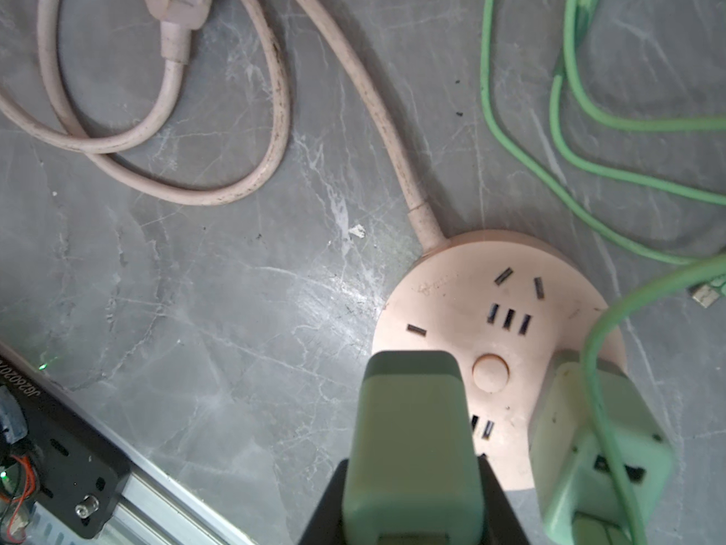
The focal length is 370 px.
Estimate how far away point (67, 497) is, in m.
0.24
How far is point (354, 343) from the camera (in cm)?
19.1
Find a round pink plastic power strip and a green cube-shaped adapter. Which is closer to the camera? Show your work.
Round pink plastic power strip: at (494, 311), depth: about 14.5 cm
Green cube-shaped adapter: at (407, 431), depth: about 7.9 cm
Compare the depths: 7.9 < 14.5
Closer to the camera: green cube-shaped adapter
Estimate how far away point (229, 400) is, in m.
0.21
